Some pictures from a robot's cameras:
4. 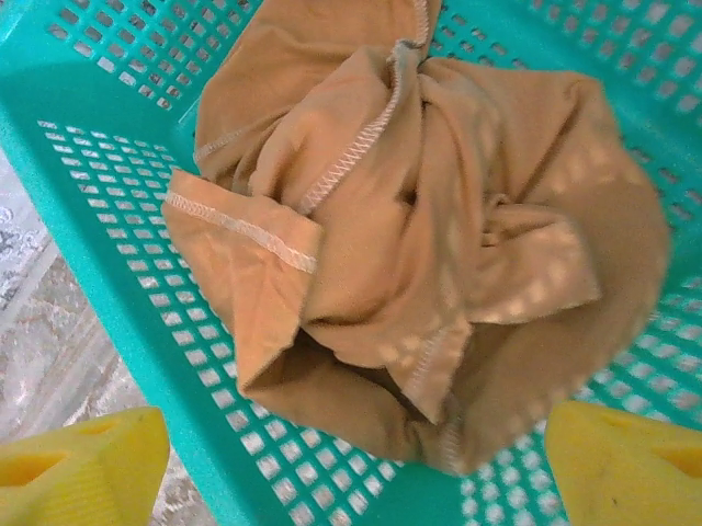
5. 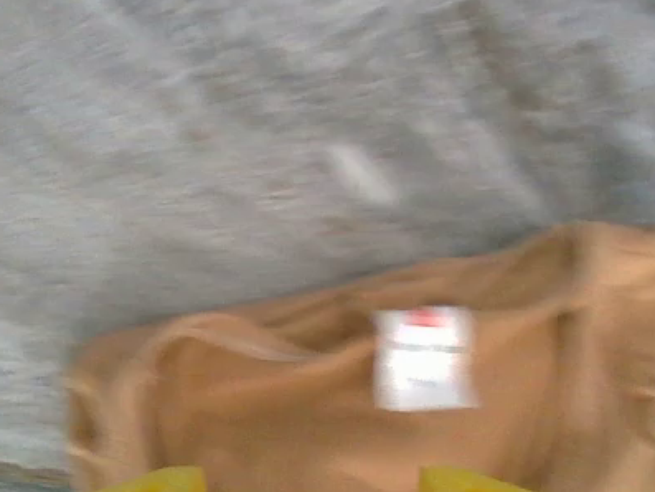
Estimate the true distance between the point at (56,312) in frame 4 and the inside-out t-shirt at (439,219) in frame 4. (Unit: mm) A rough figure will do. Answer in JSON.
{"value_mm": 323}

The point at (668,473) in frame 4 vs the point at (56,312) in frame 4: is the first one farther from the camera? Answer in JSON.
{"value": false}

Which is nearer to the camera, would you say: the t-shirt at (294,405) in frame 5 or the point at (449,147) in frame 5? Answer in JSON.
{"value": "t-shirt at (294,405) in frame 5"}

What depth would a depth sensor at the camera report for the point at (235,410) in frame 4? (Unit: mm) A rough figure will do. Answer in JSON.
{"value_mm": 167}

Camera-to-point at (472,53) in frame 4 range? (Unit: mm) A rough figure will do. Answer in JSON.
{"value_mm": 237}

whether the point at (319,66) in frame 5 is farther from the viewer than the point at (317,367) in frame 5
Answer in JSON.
{"value": true}

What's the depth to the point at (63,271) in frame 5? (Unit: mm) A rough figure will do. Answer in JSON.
{"value_mm": 203}

